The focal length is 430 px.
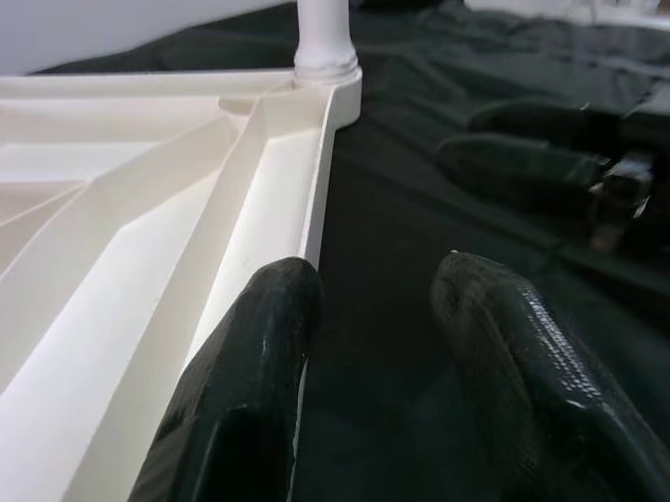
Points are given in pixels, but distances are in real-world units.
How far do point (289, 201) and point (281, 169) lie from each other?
3.8cm

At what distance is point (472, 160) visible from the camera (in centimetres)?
17.6

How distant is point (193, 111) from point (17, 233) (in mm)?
129

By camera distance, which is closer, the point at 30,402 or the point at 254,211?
the point at 30,402

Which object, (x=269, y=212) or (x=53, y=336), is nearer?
(x=53, y=336)

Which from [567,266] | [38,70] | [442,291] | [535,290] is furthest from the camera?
[38,70]

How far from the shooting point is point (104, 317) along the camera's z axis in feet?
0.611

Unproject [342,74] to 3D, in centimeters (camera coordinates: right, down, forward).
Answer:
(0.6, -12.3, 29.8)

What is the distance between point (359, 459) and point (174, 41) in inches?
17.85

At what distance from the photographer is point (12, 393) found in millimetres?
160

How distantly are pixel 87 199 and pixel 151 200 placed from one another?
0.126 ft

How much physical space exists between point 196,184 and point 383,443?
0.189 metres

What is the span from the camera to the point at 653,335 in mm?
164

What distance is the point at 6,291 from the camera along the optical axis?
0.166m

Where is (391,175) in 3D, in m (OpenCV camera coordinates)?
(0.035, -0.046, 0.263)

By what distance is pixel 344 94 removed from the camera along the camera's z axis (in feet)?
0.983

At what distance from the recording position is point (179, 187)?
0.836 ft

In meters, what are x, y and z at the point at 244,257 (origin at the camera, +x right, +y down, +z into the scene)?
(-0.044, 0.003, 0.212)

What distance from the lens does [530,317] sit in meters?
0.064

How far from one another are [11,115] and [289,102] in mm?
183

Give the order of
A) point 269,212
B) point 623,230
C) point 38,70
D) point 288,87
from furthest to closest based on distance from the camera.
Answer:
point 38,70, point 288,87, point 269,212, point 623,230

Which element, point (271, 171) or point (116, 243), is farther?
point (271, 171)

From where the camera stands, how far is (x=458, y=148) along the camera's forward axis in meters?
0.181
